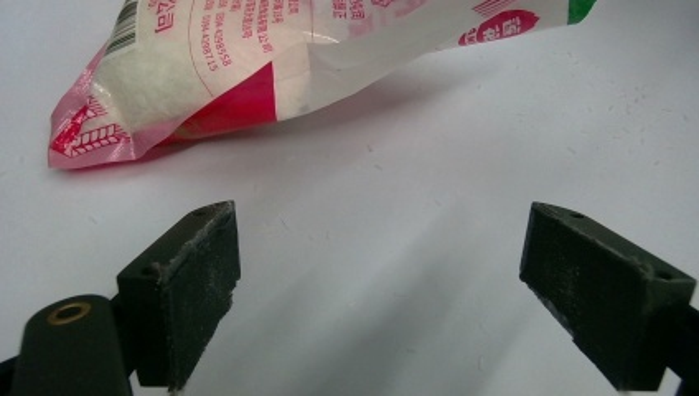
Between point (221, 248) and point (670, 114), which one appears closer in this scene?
point (221, 248)

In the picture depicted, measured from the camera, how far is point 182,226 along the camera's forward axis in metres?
0.08

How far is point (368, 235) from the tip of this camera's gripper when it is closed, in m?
0.03

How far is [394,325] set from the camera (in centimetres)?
13.0

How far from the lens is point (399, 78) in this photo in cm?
19.9

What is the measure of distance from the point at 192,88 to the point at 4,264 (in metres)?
0.09

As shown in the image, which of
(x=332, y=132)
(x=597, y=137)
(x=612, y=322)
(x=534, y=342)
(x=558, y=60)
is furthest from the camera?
(x=558, y=60)

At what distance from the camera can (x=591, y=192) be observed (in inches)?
6.85

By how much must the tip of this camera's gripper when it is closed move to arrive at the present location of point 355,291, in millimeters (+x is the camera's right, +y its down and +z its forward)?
(-7, 27, 21)

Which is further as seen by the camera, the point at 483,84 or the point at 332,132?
the point at 483,84

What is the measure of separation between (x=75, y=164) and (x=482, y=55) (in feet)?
0.72

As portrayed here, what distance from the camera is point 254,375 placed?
11.6cm

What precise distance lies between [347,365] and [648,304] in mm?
88

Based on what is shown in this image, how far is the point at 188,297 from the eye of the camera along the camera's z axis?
70 mm

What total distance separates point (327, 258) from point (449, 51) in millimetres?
154

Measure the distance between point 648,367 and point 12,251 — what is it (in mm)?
184

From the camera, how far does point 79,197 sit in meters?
0.14

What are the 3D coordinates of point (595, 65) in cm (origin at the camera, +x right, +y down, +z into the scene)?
(16.0, -8.6, 23.1)

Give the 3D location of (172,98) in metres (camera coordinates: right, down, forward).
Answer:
(-0.065, -0.036, 0.130)

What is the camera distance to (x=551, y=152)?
0.18 meters

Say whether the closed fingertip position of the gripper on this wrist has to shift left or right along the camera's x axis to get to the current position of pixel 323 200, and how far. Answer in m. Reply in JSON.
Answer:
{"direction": "left", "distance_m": 0.020}

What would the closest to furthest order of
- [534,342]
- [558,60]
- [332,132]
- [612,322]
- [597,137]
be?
[612,322] < [534,342] < [332,132] < [597,137] < [558,60]

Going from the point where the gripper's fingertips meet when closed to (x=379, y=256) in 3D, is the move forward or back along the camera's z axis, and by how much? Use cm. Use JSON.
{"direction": "forward", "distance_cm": 2.9}

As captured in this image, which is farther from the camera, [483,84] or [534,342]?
[483,84]

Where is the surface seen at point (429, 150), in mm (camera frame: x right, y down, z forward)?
(39, -23, 174)

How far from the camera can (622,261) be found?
68 millimetres

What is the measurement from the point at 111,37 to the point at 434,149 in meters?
0.15
